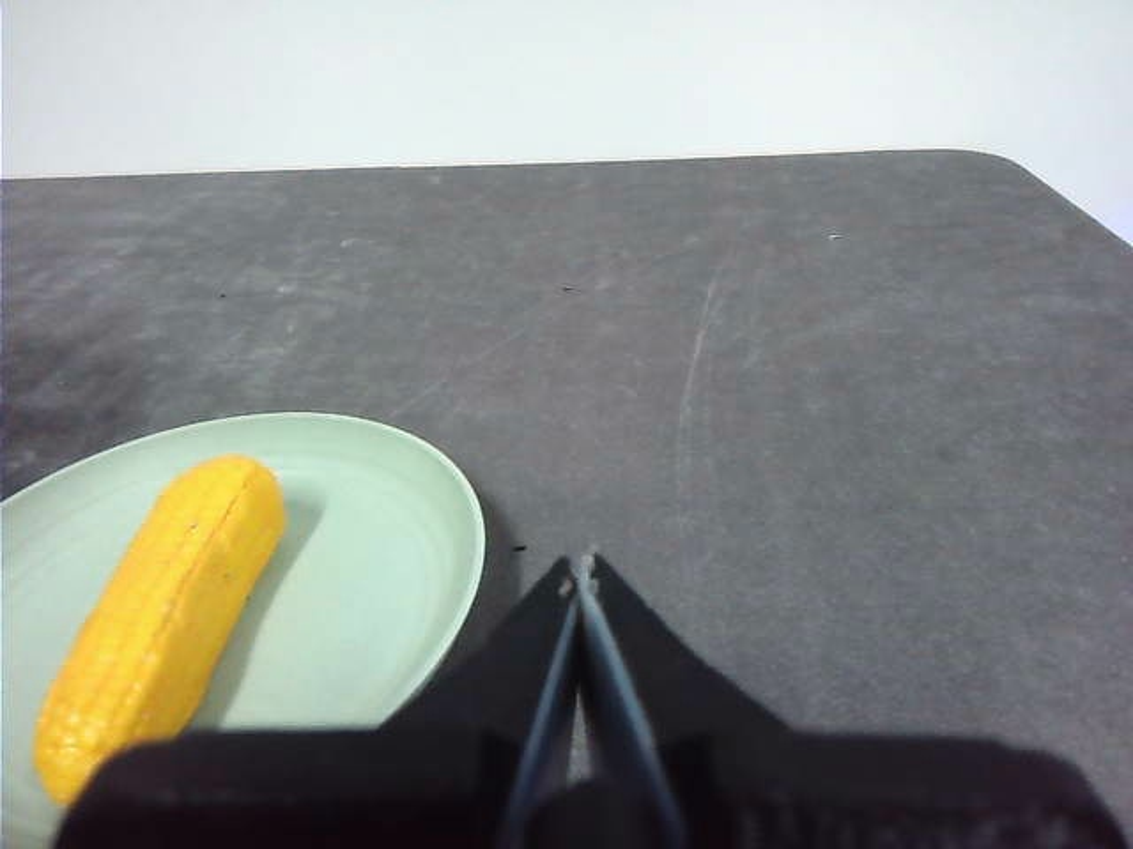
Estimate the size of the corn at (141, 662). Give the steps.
Physical span ≈ 12.6 cm
Opposite edges: (70, 800), (247, 458)
Span in the image = √((247 − 70)² + (800 − 458)²) = 385 px
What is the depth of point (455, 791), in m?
0.05
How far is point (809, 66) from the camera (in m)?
0.69
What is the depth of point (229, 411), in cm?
40.7
